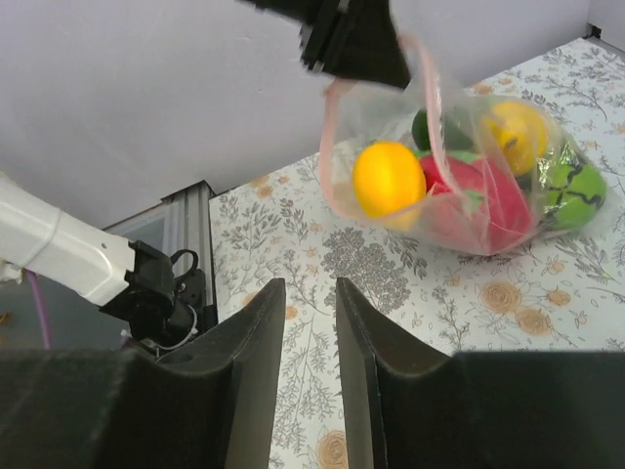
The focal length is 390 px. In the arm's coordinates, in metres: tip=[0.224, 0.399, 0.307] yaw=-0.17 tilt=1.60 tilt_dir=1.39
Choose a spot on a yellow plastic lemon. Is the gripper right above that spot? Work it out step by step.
Yellow plastic lemon: pixel (518, 126)
Where the gripper would land: (409, 457)
Error right in the picture ≈ 0.168 m
Error up in the picture ≈ 0.250 m
Picture right, in the arm's axes = (cos(yaw), sin(yaw)) = (cos(-0.17), sin(-0.17)) = (0.986, -0.169)
Picture up, in the arm's axes = (-sin(yaw), cos(yaw)) = (0.169, 0.986)
Move = error right × picture right + error up × picture up = 0.168 × (0.986, -0.169) + 0.250 × (0.169, 0.986) = (0.208, 0.218) m
Target = tip + move = (0.224, 0.399) + (0.208, 0.218) = (0.432, 0.617) m
Length of the move = √(0.208² + 0.218²) = 0.301 m
Lined up (within 0.02 m)? 0.301 ≥ 0.02, so no
